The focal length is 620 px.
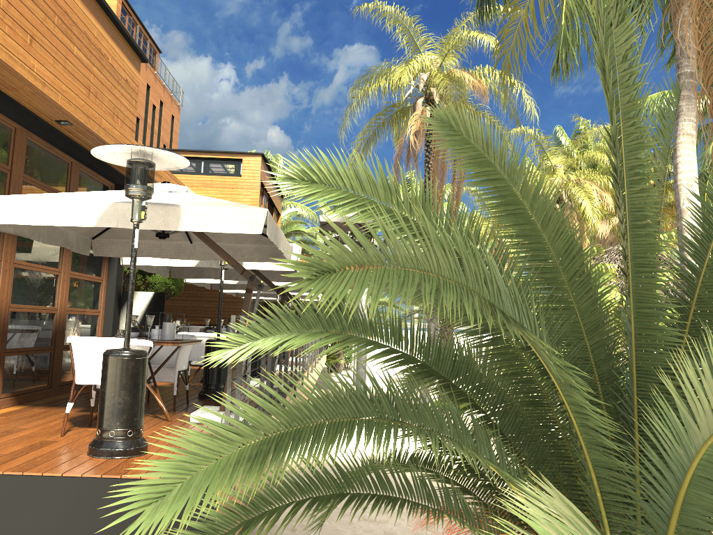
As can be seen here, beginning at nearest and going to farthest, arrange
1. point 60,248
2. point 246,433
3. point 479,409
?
1. point 246,433
2. point 479,409
3. point 60,248

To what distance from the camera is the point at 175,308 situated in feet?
71.8

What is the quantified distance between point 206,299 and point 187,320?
3.21 feet

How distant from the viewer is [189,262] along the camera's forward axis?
834 cm

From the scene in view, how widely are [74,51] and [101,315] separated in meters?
3.51

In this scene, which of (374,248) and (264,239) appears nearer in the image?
(374,248)

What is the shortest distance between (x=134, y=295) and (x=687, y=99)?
31.7 ft

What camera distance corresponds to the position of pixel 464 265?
2.50 m

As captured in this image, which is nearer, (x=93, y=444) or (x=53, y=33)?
(x=93, y=444)

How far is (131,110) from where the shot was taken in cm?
902

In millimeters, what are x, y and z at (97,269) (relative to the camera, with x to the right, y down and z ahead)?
(-3534, 184, 8411)

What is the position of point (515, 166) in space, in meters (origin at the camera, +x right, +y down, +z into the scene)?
(1.04, -0.58, 4.03)

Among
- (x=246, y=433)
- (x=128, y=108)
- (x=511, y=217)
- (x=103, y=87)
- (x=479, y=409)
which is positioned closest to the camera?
(x=246, y=433)

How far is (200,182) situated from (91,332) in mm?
14744

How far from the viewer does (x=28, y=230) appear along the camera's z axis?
232 inches

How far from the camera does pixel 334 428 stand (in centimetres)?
266

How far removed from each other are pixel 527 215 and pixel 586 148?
1539 inches

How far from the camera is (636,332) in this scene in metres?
3.10

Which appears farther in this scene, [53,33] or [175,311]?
[175,311]

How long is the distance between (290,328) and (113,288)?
561 cm

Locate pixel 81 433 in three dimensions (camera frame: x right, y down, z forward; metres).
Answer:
(-2.23, 1.44, 5.02)

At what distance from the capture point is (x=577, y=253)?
4302 millimetres

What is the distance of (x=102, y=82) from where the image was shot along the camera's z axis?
7922 millimetres
